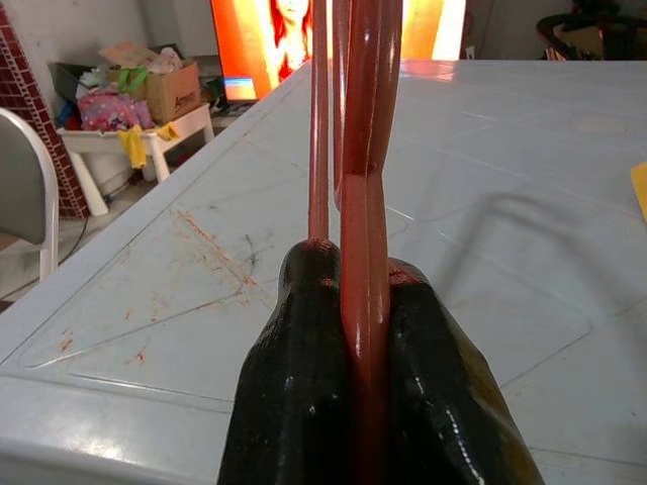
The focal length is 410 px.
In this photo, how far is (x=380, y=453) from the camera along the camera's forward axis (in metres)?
0.062

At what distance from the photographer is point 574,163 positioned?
0.353 m

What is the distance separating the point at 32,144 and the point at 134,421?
626 millimetres

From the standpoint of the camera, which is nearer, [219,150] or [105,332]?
[105,332]

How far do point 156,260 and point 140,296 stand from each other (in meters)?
0.035

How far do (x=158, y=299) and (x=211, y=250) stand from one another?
0.169 feet

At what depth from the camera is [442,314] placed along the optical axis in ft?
0.212

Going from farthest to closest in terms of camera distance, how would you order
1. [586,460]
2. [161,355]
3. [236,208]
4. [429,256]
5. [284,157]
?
[284,157], [236,208], [429,256], [161,355], [586,460]

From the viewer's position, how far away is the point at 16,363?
191mm

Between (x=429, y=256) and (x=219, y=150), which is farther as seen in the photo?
(x=219, y=150)

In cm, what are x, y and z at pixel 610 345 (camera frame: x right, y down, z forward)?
(12.5, 4.5, 17.9)

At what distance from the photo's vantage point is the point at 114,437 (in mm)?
157

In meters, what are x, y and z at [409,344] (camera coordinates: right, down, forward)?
(0.012, 0.015, 0.061)

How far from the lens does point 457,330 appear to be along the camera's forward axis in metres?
0.063

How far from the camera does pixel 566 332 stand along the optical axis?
0.187 meters

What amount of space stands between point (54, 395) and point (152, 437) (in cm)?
5.6

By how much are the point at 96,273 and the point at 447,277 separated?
0.209 meters

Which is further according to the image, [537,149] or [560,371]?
[537,149]

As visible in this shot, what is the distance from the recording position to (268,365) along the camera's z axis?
60mm

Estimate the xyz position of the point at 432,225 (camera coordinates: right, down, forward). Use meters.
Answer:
(0.070, -0.011, 0.273)

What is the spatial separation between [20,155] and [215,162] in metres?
0.405

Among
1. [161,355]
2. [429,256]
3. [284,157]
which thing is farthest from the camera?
[284,157]

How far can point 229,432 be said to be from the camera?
0.058 m
